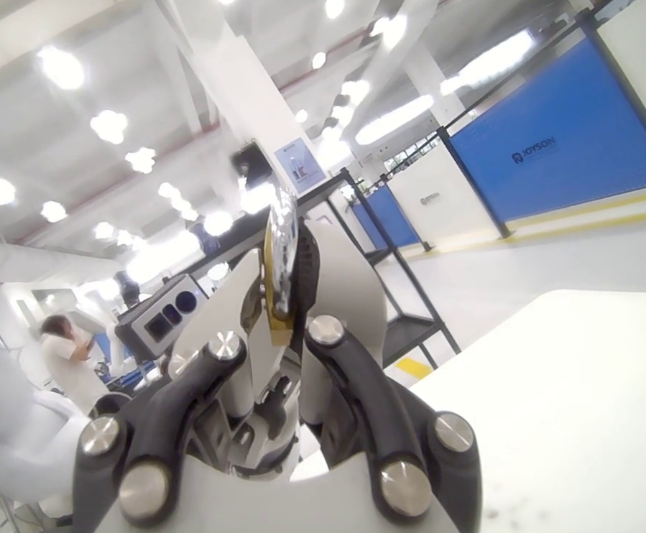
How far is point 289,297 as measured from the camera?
0.13 meters

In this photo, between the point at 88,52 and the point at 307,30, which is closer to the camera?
the point at 88,52

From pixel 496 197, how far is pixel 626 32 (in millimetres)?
1479

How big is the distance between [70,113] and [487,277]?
5481 millimetres

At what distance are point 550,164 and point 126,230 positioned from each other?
719.9cm

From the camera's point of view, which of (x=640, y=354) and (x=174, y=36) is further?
(x=174, y=36)

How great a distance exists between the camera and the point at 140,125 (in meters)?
5.32

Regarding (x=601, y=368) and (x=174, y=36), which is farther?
(x=174, y=36)

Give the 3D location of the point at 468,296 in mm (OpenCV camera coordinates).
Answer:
(1036, 205, 2548)

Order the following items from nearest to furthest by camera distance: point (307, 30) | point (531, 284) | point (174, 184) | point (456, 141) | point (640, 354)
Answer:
point (640, 354)
point (531, 284)
point (456, 141)
point (307, 30)
point (174, 184)

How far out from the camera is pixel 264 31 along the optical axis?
16.808 feet

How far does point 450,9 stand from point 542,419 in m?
8.67

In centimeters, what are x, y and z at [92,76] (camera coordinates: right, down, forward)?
(-300.0, -249.4, 406.3)

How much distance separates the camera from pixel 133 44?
4.03 metres

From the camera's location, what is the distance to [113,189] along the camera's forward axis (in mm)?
6256

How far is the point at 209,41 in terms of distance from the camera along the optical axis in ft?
13.41

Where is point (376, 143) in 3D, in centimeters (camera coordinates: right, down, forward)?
(118.2, -270.0, 754.2)

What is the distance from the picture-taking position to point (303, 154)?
14.714 feet

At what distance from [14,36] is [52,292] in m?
5.43

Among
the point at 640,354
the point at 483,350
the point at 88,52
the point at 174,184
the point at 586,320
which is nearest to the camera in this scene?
the point at 640,354

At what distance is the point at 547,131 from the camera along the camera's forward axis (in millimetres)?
2298

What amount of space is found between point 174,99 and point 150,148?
113.8cm

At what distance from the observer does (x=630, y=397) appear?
0.38m
